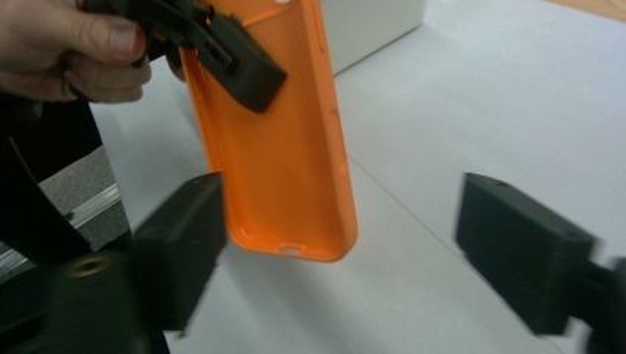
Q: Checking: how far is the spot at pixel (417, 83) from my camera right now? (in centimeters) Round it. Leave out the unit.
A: 33
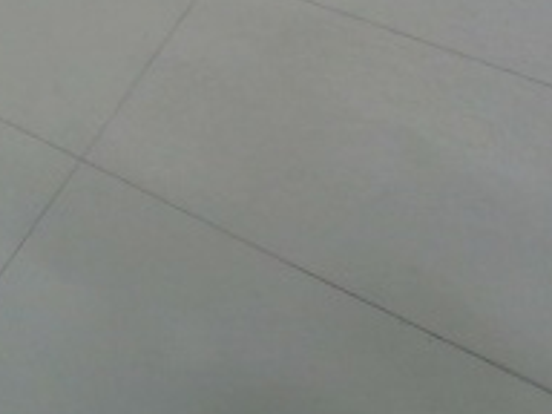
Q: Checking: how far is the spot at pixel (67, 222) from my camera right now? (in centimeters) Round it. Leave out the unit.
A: 19
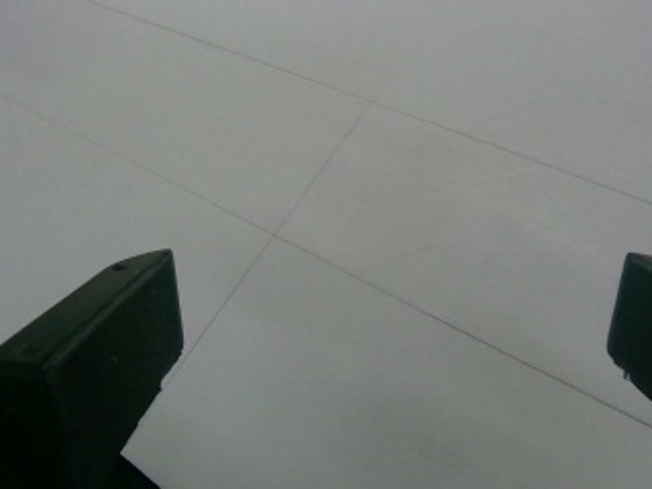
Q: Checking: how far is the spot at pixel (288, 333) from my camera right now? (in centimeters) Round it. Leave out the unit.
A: 19
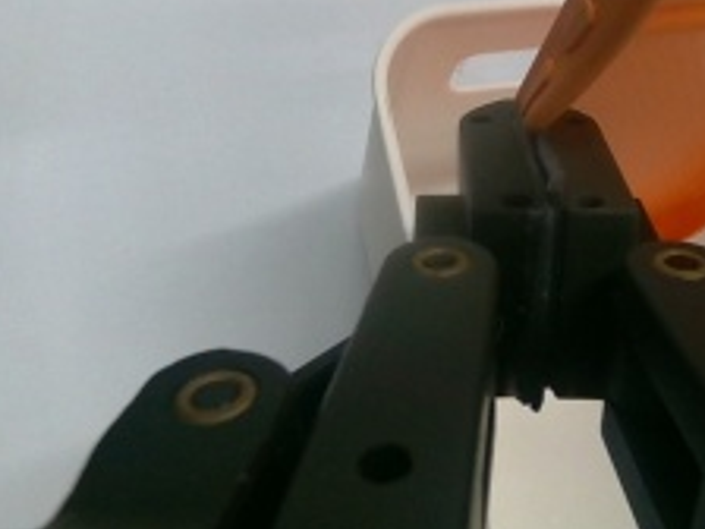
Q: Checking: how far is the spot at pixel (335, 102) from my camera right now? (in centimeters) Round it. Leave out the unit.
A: 24
